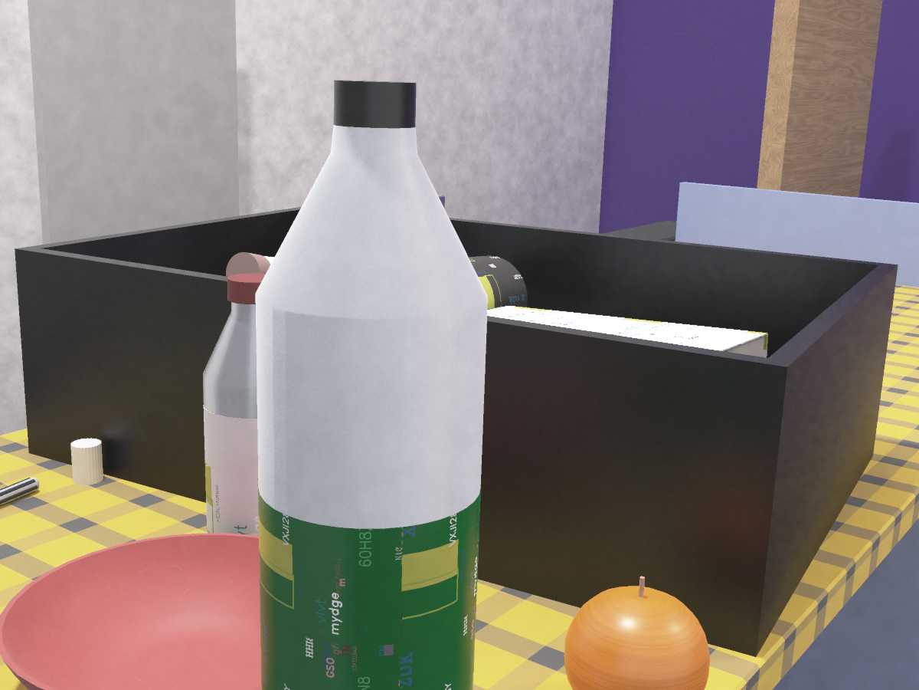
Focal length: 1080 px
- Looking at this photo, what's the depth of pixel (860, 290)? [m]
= 0.793
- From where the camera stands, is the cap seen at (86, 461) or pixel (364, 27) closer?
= cap seen at (86, 461)
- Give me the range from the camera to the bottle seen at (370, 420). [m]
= 0.380
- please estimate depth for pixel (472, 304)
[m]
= 0.393
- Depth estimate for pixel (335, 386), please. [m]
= 0.378
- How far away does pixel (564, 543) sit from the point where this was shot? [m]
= 0.660
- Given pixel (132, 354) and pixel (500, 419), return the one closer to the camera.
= pixel (500, 419)
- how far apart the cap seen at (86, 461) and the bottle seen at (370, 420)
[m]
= 0.517
